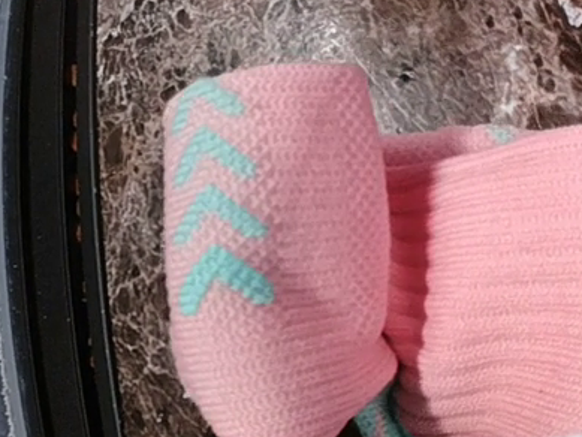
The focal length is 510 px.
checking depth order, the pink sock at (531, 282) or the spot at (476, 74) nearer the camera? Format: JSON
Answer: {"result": "pink sock at (531, 282)"}
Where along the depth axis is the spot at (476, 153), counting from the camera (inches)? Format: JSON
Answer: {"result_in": 3.1}
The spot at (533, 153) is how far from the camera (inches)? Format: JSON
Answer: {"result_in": 2.8}
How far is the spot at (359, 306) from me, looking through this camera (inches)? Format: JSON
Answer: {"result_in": 2.9}
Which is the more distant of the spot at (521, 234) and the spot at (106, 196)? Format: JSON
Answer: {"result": "spot at (106, 196)"}
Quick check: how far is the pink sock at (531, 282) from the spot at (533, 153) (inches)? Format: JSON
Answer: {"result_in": 0.8}
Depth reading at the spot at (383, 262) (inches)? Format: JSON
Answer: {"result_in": 3.1}
